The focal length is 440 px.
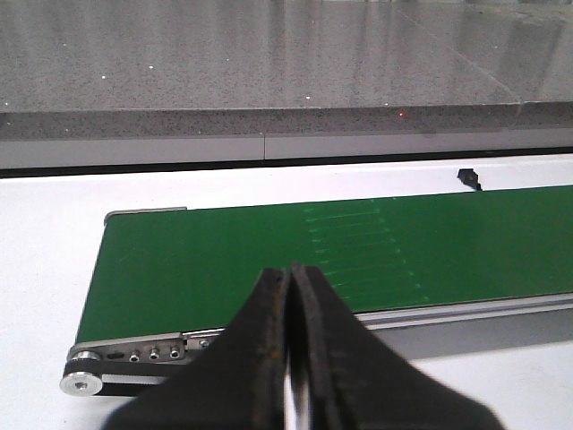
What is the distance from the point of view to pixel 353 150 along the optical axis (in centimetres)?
66.3

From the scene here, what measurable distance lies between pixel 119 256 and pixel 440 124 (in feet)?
1.558

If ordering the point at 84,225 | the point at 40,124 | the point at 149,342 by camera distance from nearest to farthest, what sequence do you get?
the point at 149,342, the point at 84,225, the point at 40,124

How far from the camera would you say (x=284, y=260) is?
1.307ft

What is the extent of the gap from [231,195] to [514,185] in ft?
1.321

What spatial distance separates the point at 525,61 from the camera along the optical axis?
0.781 m

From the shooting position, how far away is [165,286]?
14.47 inches

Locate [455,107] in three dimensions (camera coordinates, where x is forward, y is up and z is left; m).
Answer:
(0.623, 0.124, -0.237)

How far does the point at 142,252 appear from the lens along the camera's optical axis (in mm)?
399

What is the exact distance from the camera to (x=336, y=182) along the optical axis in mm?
624

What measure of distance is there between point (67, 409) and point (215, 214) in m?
0.205

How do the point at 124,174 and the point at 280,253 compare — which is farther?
the point at 124,174

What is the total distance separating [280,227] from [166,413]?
377 millimetres

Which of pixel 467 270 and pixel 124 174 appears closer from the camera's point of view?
pixel 467 270

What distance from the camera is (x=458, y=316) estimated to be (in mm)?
371

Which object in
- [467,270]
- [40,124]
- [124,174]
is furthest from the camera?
[124,174]

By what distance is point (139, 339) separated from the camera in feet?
1.064

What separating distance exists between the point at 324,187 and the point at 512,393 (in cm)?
32.8

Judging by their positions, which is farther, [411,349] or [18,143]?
[18,143]

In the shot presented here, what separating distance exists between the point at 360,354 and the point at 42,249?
1.656 ft

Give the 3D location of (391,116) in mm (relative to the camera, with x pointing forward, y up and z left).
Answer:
(621, 112, -147)

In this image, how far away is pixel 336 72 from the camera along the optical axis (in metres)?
0.705

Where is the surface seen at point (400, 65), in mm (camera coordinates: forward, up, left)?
(739, 217, -190)
